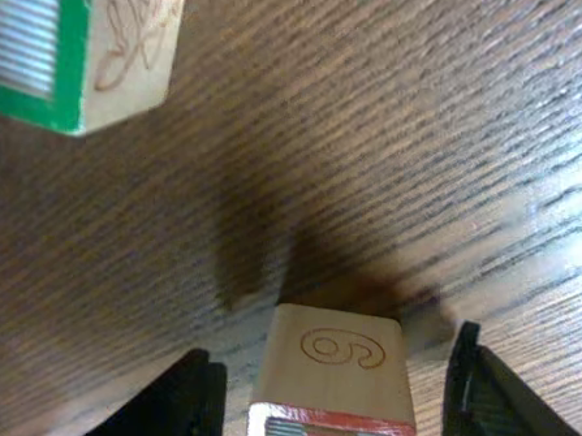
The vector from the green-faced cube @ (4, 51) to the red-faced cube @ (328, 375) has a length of 72 millimeters.
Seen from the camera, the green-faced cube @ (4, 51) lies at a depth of 55 millimeters.
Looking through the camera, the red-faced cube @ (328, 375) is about 80 millimeters away.
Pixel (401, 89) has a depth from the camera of 79 millimeters.
